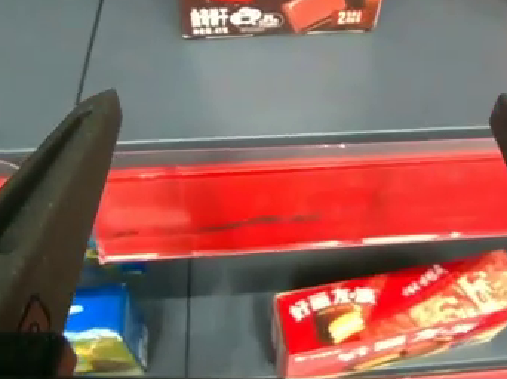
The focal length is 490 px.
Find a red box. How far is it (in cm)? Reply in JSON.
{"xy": [405, 310], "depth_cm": 43.2}
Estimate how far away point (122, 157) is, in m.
0.182
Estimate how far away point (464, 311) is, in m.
0.435
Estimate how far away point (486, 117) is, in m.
0.196
